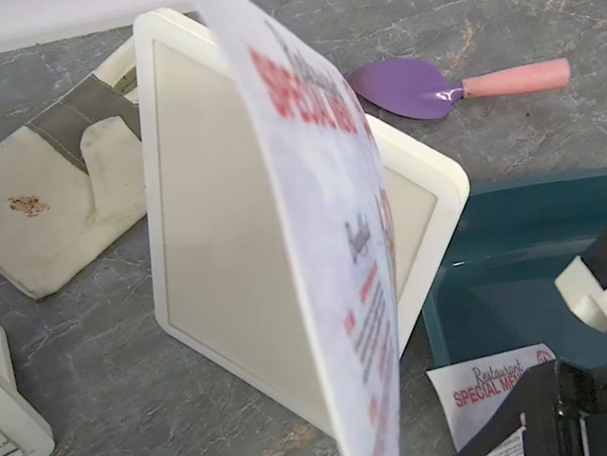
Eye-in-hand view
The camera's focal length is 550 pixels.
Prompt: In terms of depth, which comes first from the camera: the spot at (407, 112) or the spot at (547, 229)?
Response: the spot at (547, 229)

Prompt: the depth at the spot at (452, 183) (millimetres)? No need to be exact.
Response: 219 millimetres

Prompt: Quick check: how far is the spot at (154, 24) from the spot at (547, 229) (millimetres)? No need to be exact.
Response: 330 millimetres

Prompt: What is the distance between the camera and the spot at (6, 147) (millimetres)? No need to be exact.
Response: 497 millimetres

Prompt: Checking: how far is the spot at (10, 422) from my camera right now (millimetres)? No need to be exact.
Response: 342 millimetres

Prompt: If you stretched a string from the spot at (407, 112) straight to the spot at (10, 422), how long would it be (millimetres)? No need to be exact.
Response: 377 millimetres

